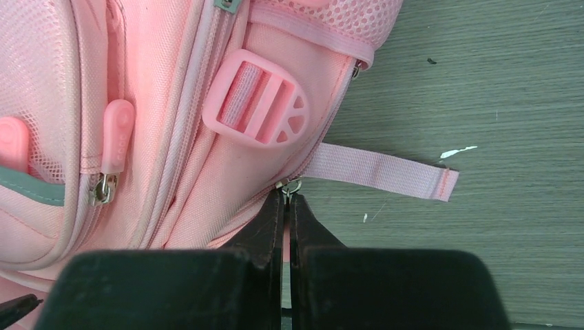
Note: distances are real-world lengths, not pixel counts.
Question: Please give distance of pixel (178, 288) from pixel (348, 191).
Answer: ~22.9cm

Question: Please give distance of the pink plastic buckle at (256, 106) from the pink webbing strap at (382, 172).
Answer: ~15.2cm

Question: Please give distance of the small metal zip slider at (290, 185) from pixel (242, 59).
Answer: ~6.0cm

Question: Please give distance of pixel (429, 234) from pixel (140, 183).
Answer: ~22.3cm

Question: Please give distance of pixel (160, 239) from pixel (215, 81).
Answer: ~7.8cm

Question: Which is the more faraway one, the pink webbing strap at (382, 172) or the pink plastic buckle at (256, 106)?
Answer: The pink webbing strap

